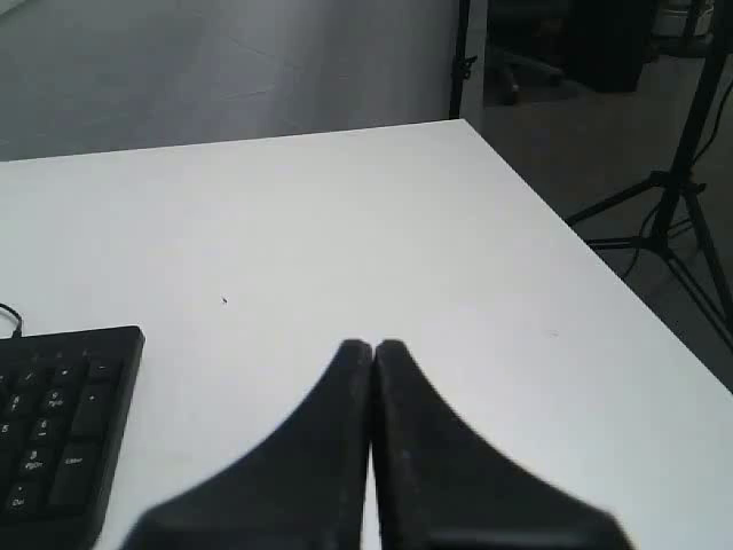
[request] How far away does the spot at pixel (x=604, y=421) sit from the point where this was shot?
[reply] 32.7 cm or so.
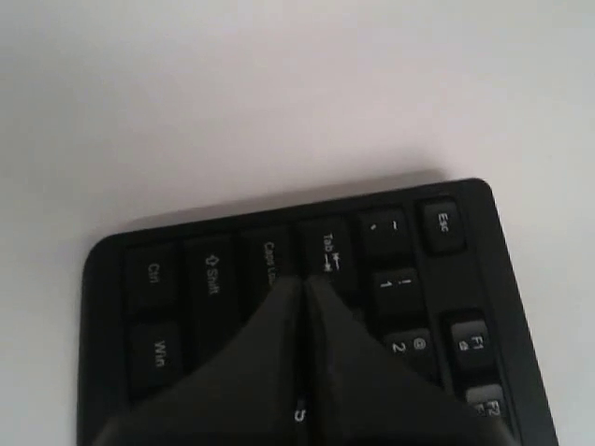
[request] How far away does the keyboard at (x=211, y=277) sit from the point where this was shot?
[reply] 14.7 cm or so.
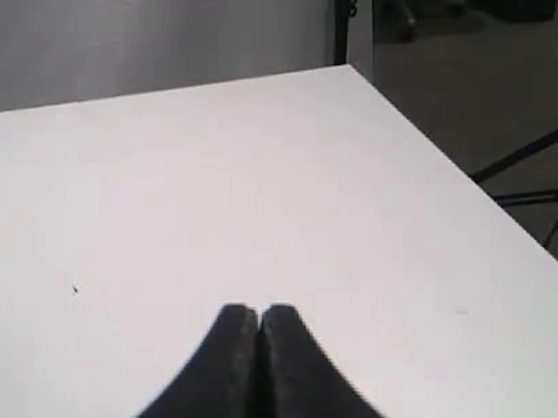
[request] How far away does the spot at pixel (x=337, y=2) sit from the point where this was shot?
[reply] 116.3 cm or so.
